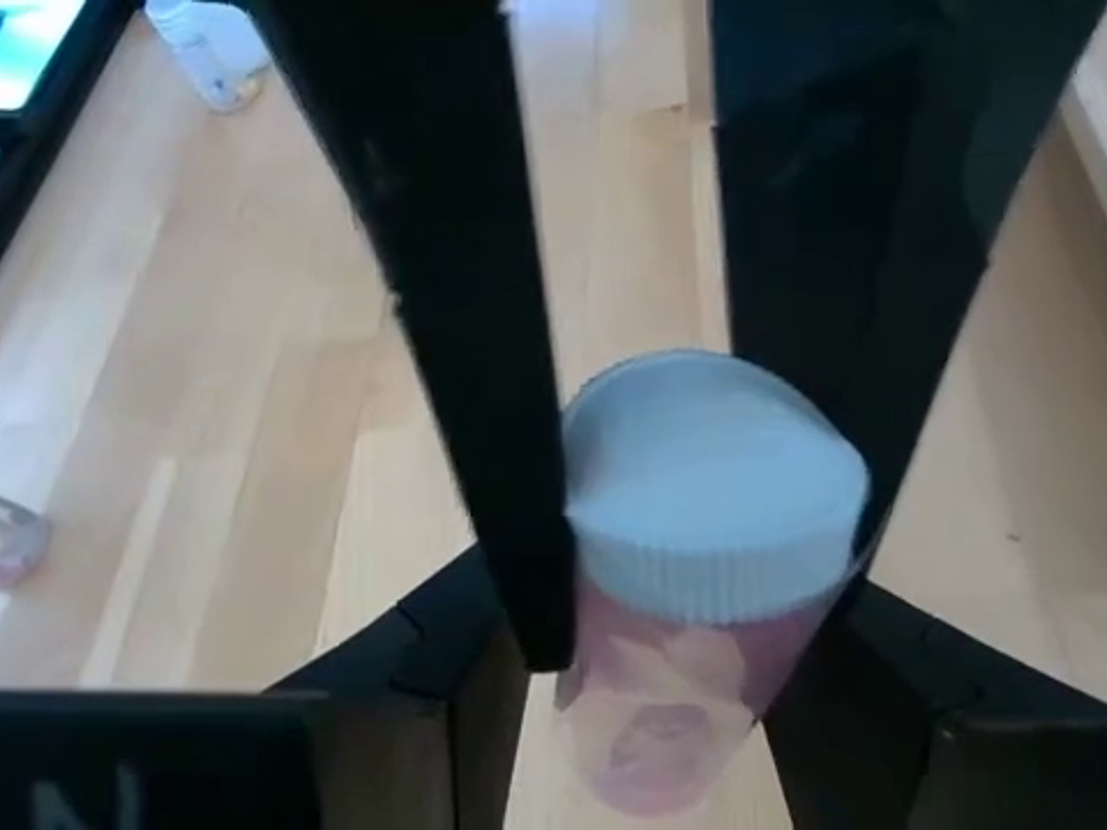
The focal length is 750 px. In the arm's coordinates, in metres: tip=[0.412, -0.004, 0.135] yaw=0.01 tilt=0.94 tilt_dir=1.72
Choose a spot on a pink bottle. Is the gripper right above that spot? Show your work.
Pink bottle: pixel (716, 492)
Spot straight below the gripper: (636, 552)
Gap right in the image ≈ 0.011 m
Gap up in the image ≈ -0.015 m (as if seen from straight overhead; perspective puts the point's pixel above the landing spot)
Image right, in the arm's axes = (cos(yaw), sin(yaw)) = (cos(0.01), sin(0.01)) = (1.000, 0.010)
Image up, in the arm's axes = (-sin(yaw), cos(yaw)) = (-0.010, 1.000)
Move = gap right × image right + gap up × image up = 0.011 × (1.000, 0.010) + (-0.015) × (-0.010, 1.000) = (0.011, -0.015) m
New position = tip + move = (0.412, -0.004) + (0.011, -0.015) = (0.423, -0.019) m
Length of the move = √(0.011² + (-0.015)²) = 0.019 m
Lined up (within 0.02 m)? 0.019 < 0.02, so yes
